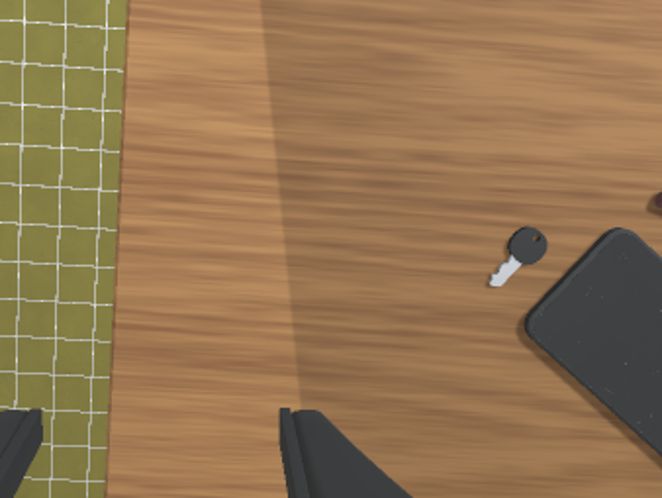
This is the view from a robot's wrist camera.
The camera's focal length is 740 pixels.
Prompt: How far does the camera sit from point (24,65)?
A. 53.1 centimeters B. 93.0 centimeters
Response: B

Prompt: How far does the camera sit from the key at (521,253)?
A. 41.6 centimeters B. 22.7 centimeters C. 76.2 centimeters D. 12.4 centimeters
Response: A

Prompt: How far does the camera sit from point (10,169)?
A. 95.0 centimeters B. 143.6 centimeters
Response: A

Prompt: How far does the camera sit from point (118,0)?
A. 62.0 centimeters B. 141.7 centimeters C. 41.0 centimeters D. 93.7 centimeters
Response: D

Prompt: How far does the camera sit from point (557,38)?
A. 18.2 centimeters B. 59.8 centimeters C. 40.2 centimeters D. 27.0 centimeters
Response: C

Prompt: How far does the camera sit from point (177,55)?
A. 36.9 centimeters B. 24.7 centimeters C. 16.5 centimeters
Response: A

